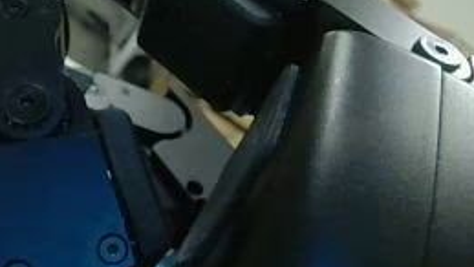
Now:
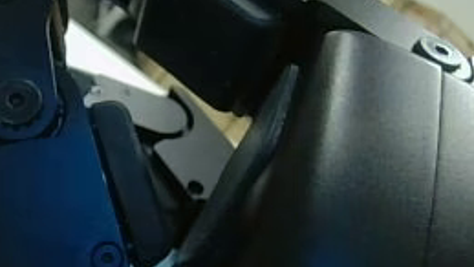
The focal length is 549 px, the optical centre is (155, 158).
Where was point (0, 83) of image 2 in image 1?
moved
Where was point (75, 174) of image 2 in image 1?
moved
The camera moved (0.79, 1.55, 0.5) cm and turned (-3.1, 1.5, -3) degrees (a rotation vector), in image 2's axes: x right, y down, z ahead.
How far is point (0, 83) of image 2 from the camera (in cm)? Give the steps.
Same point in image 1: it moved, so can't triangulate
Depth by eye: about 7.4 cm
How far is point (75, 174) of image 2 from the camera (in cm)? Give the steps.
Same point in image 1: it moved, so can't triangulate
Depth by eye: about 7.4 cm
